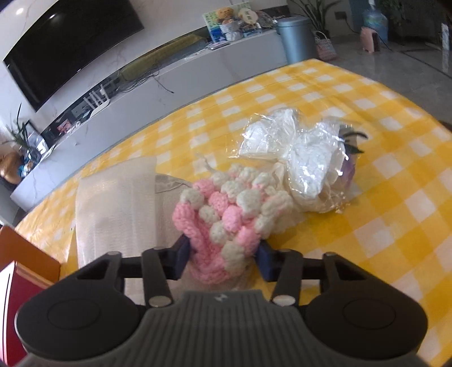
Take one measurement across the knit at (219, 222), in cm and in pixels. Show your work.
Physical size ~ 7.1 cm
Edges: (189, 262), (259, 171)
Size in pixels = sqrt((259 - 189)**2 + (262 - 171)**2) = 115 px
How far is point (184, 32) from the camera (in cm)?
123.3
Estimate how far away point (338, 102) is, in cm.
22.9
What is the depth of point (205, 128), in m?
0.292
